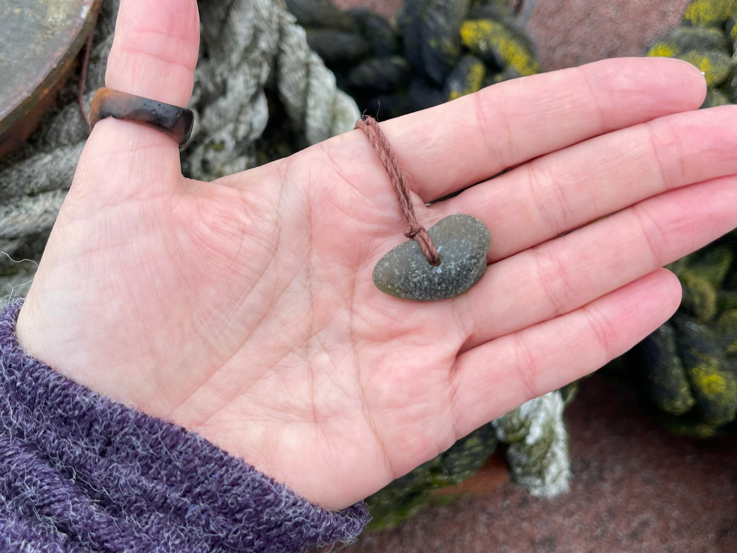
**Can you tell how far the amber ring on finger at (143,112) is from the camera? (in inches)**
7.2 in

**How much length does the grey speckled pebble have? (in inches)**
1.1 in

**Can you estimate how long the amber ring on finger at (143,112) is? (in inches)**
0.8 in

